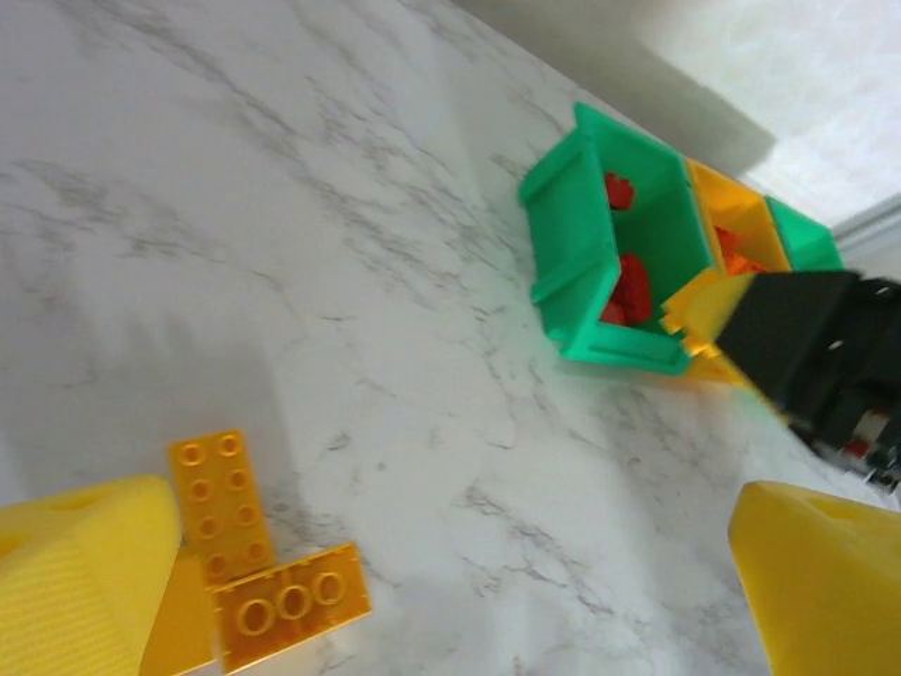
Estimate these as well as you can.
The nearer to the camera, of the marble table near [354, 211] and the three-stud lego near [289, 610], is the three-stud lego.
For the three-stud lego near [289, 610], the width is 3.2 centimetres.
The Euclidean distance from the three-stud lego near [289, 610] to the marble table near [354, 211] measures 23.0 centimetres.
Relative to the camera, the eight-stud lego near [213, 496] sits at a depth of 23.8 centimetres.
